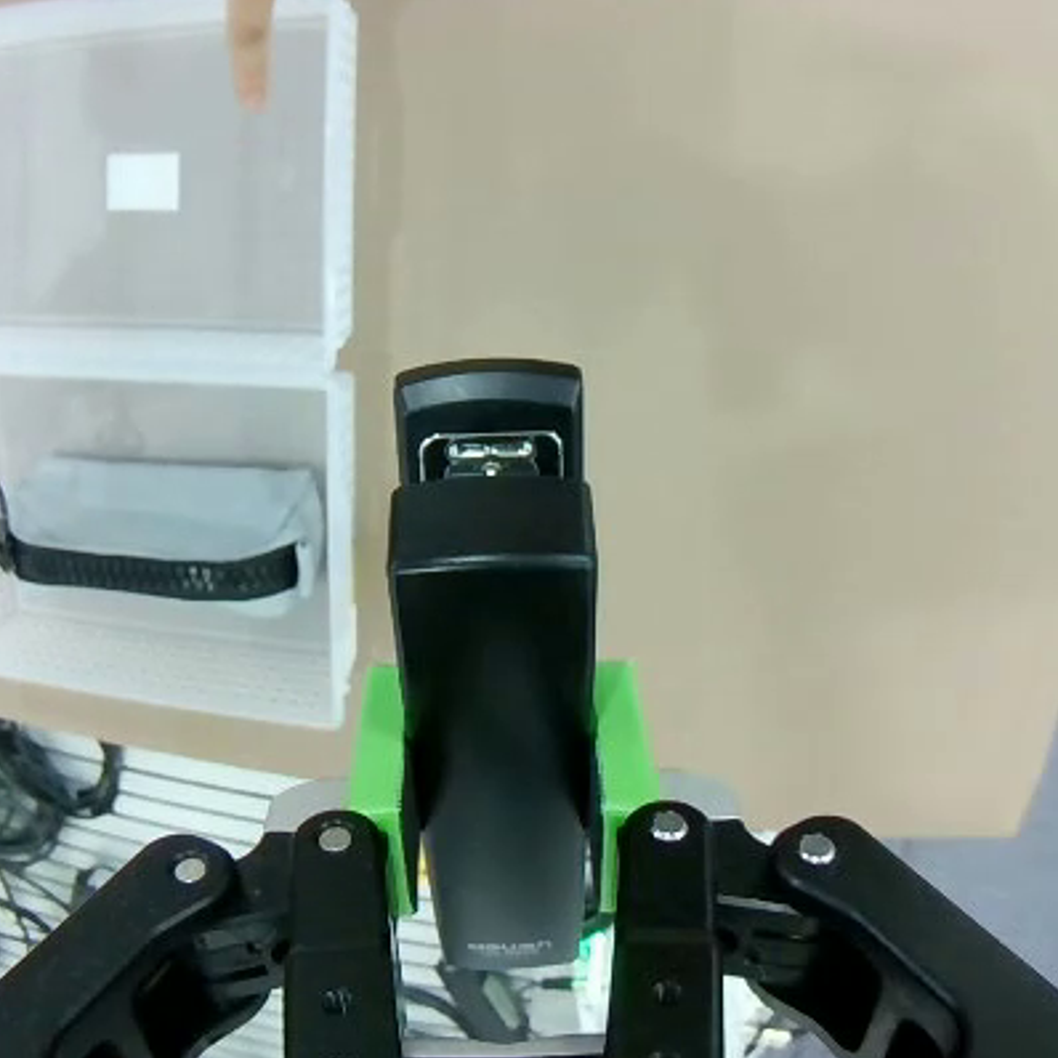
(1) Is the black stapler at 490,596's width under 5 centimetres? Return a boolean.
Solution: true
